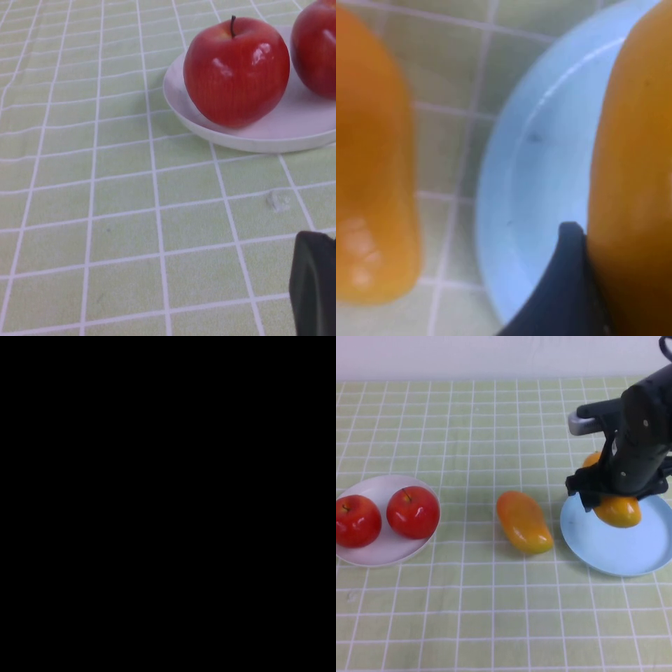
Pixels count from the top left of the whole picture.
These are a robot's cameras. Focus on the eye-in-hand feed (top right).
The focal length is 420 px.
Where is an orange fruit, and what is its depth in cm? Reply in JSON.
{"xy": [358, 161], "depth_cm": 13.7}
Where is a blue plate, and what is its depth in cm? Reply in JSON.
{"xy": [527, 190], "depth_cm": 19.4}
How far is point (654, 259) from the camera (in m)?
0.079
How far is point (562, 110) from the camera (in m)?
0.191
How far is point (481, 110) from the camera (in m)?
0.195
